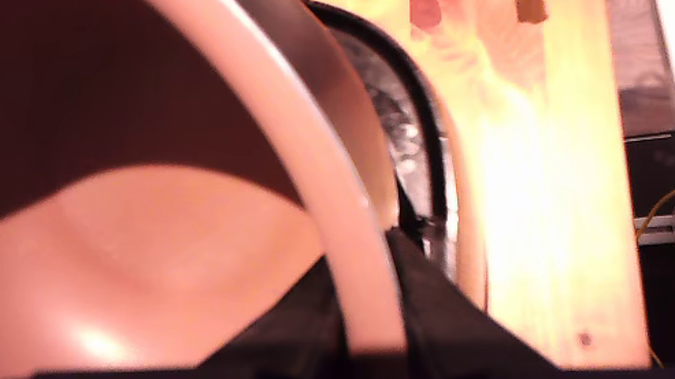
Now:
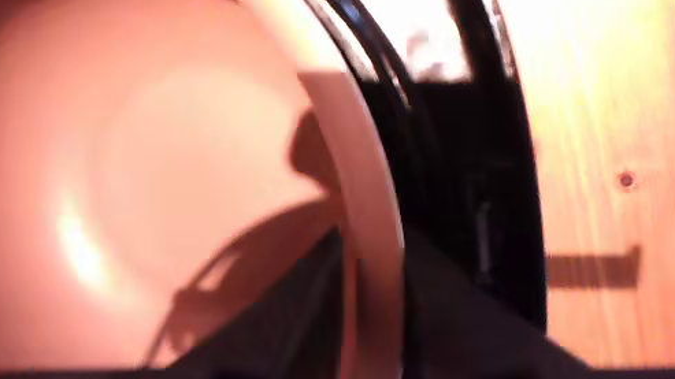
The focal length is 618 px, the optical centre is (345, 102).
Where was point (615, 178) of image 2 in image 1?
[576, 337]
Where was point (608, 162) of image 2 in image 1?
[571, 324]
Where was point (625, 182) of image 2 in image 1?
[584, 342]
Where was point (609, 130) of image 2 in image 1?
[573, 296]
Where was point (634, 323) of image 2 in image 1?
out of view
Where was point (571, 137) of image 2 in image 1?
[542, 297]
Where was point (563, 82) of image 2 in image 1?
[538, 252]
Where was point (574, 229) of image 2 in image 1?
hidden
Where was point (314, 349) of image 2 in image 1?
on the gripper
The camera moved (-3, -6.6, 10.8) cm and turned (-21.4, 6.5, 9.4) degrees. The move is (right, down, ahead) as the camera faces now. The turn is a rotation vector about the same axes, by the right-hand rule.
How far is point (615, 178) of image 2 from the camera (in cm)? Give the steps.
Same point in image 1: (576, 337)
Lens distortion: small
Corrected for the turn = (576, 337) rotated by (21.4, -6.5, -9.4) degrees = (502, 62)
Shift in y = 62 - 178 = -116 px
Pixels from centre = 62 - 102 = -40 px
Depth = (focal length * move down - pixels from centre * move ahead) / shift = (618 * (-6.6) - (-40) * 10.8) / (-116) = (-4078.8 - (-432)) / (-116) = -3646.8 / (-116) = 31.4 cm
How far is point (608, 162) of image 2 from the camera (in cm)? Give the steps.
Same point in image 1: (571, 324)
Lens distortion: small
Corrected for the turn = (571, 324) rotated by (21.4, -6.5, -9.4) degrees = (497, 51)
Shift in x = 497 - 608 = -111 px
Pixels from centre = 497 - 345 = 152 px
Depth = (focal length * move right - pixels from centre * move ahead) / shift = (618 * (-3) - 152 * 10.8) / (-111) = (-1854 - 1641.6) / (-111) = -3495.6 / (-111) = 31.5 cm
